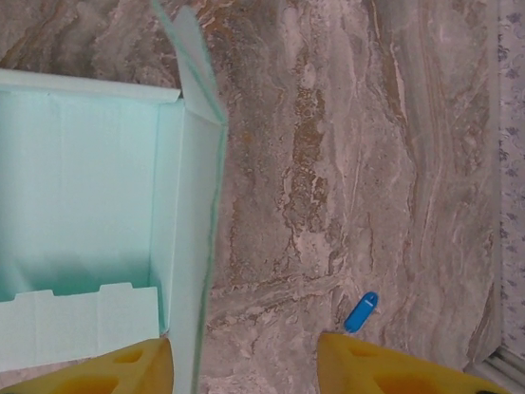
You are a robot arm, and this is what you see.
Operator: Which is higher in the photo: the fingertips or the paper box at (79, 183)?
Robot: The paper box at (79, 183).
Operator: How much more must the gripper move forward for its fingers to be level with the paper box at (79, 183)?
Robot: 14.5 centimeters.
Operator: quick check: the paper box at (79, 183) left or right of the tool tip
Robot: Left.
